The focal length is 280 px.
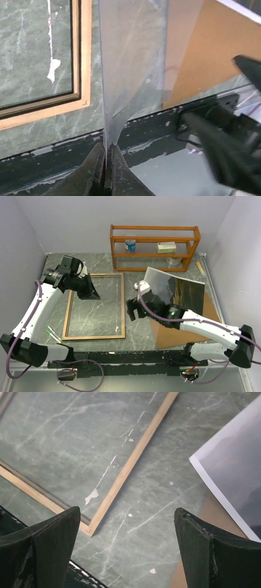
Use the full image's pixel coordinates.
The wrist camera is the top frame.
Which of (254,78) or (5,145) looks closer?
(254,78)

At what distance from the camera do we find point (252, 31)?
61.4 centimetres

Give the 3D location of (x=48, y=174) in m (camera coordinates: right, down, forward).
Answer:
(-0.134, 0.126, 0.447)

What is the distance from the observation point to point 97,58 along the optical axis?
41.1 centimetres

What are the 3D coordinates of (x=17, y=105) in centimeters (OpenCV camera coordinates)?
(-14.9, 1.0, 36.4)

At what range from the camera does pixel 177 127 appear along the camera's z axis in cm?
60.7

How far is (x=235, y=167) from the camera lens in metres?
0.248

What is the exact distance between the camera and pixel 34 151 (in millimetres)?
414

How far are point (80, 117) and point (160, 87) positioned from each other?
160 mm

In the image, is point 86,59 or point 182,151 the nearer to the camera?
point 86,59

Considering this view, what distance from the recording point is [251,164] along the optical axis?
0.235m

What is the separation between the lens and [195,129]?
0.270 metres

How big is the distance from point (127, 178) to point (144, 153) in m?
0.490

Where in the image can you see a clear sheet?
[131, 55]

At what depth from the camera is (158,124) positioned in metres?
0.563

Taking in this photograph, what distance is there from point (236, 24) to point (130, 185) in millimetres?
549

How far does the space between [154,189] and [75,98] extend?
1.220ft

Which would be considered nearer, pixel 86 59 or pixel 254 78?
pixel 254 78
